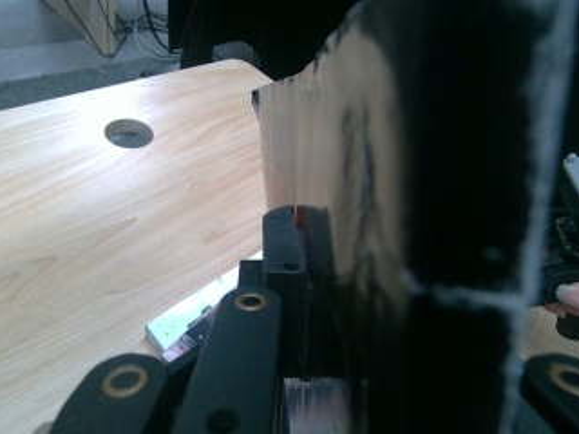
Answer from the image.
> Answer this for the image: pixel x=73, y=75 closer to the camera than pixel x=109, y=283? Return a boolean.
false
> Estimate how far from the lens pixel x=174, y=35 is. Reply in plain English.
Approximately 144.9 cm.
> For my depth test, please say which of pixel x=60, y=75 and pixel x=565, y=286 is the farther object. Reply in plain English.
I think pixel x=60, y=75.
> I want to know how far pixel x=91, y=149 is from the camera. Reply in plain English.
Roughly 37.4 cm.
